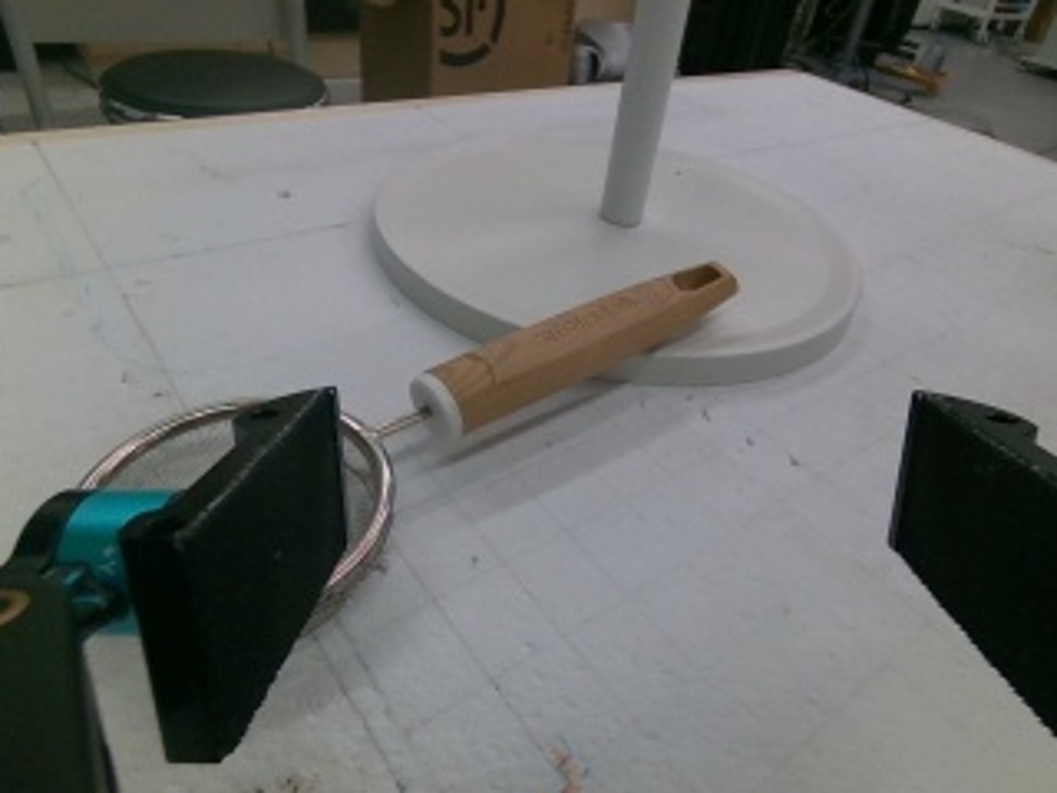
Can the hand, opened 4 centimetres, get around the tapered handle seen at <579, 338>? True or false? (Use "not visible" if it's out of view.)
true
